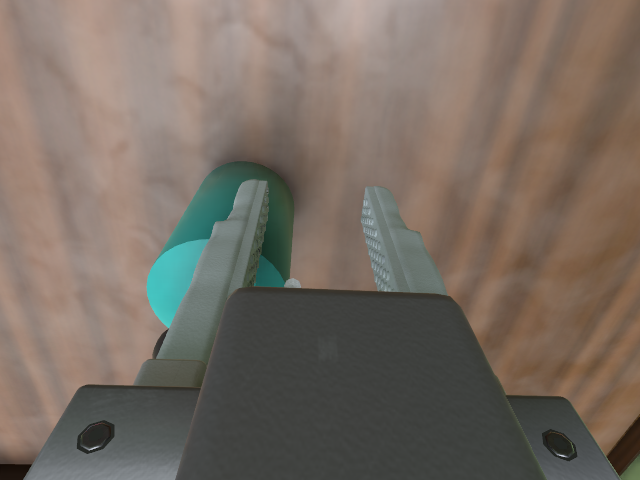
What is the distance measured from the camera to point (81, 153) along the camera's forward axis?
0.226 metres

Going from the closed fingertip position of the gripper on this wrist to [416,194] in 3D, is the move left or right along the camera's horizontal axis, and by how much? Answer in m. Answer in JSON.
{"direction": "right", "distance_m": 0.063}

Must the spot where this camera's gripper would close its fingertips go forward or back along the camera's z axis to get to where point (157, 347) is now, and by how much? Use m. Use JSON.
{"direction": "back", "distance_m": 0.037}

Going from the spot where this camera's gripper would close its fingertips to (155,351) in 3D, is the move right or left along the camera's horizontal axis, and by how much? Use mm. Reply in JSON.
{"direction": "left", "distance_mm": 54}

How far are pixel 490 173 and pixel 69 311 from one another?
31.0 centimetres

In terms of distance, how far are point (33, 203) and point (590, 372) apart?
44.9cm

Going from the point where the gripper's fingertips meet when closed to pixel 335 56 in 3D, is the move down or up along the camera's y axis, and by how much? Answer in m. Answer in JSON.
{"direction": "up", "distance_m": 0.079}

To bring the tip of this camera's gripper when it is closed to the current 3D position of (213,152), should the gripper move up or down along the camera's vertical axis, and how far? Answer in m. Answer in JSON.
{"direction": "up", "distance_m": 0.034}

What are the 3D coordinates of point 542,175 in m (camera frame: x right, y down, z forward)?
(0.138, -0.040, 0.240)

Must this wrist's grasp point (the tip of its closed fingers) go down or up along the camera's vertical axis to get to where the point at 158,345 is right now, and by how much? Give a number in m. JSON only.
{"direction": "down", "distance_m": 0.053}

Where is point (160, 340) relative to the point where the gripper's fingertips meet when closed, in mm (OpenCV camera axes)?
(-52, 51, -37)

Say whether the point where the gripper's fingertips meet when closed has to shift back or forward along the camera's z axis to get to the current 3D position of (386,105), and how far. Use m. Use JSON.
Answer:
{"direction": "forward", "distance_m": 0.048}

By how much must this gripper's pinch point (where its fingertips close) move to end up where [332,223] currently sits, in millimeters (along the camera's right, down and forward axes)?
(10, 6, 86)

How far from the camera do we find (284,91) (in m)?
0.211

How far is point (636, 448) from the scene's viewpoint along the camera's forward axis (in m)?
1.632

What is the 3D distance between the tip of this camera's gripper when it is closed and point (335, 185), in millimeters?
75

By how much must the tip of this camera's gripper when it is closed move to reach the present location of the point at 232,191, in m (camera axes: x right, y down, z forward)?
(-0.041, -0.007, 0.022)

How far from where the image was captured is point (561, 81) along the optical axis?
0.694 ft

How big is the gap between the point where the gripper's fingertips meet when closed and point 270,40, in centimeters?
9.3
